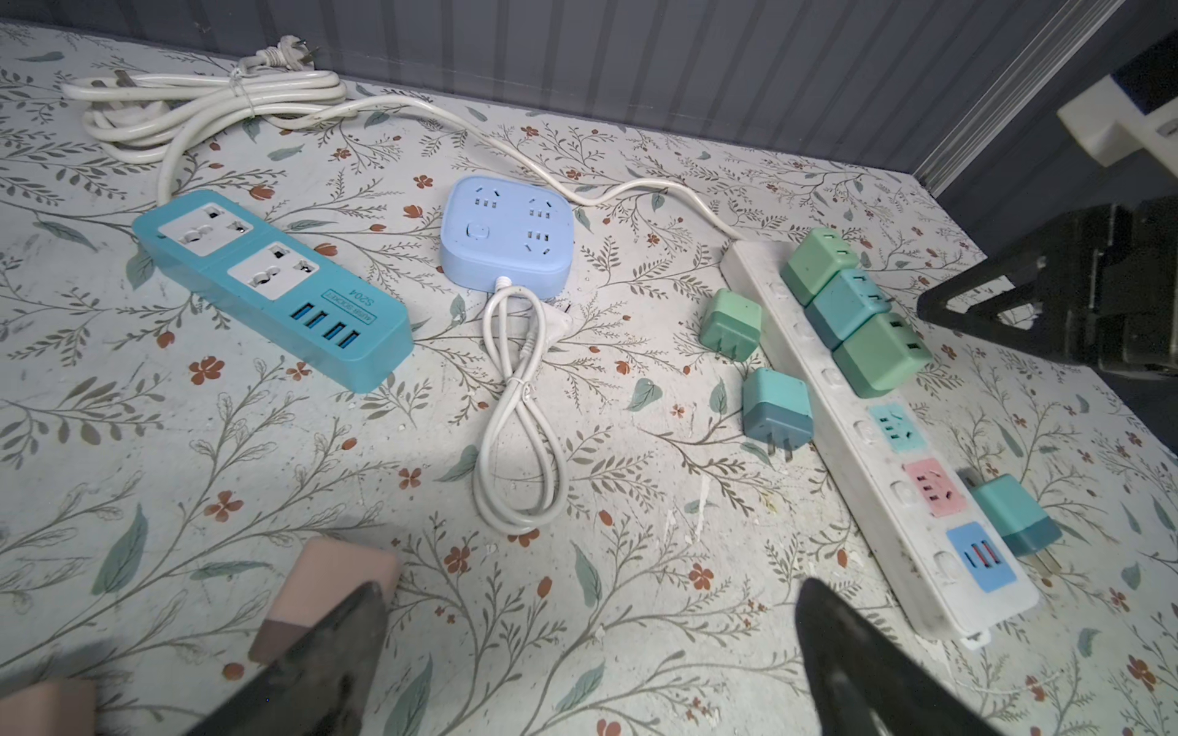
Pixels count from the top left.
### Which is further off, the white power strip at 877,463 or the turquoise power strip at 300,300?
The white power strip

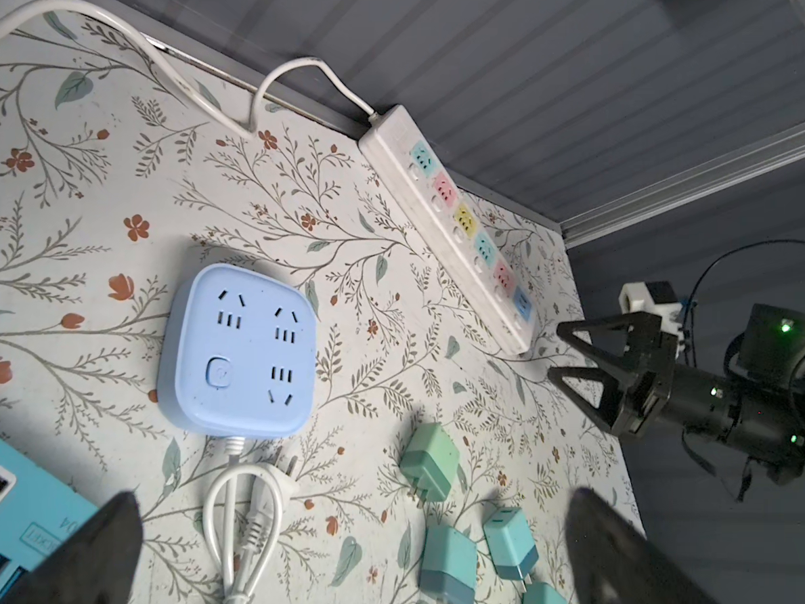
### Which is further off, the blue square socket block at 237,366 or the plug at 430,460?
The plug

